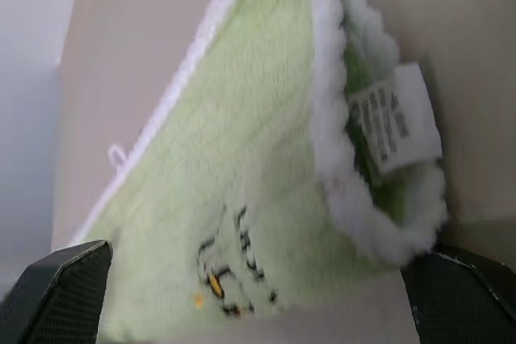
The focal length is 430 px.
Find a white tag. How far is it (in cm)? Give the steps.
Pixel: (396, 124)
Edge pixels: (381, 80), (407, 165)
Size in the image = sqrt((407 - 381)**2 + (165 - 80)**2) = 89 px
True size ~ 1.8 cm
Distance = focal length * true size / size in the image = 430 * 1.8 / 89 = 8.7 cm
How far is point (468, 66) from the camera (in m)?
0.082
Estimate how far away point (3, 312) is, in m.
0.066
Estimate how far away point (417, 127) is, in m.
0.081
